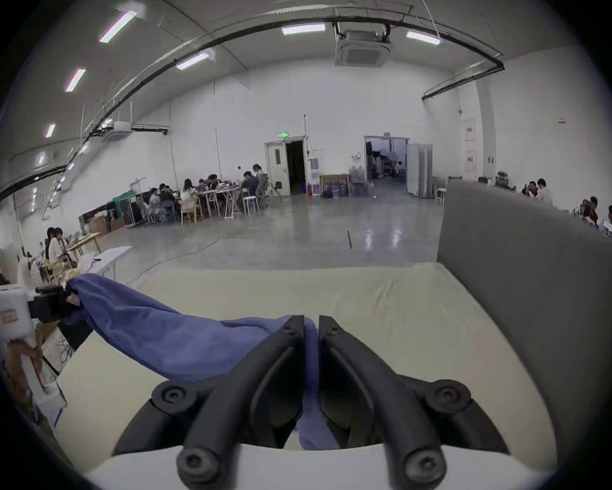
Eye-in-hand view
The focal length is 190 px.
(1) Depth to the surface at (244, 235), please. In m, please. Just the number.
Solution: 3.84
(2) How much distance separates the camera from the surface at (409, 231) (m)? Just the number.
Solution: 3.44
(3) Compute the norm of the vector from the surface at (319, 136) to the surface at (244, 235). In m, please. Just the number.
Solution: 5.03
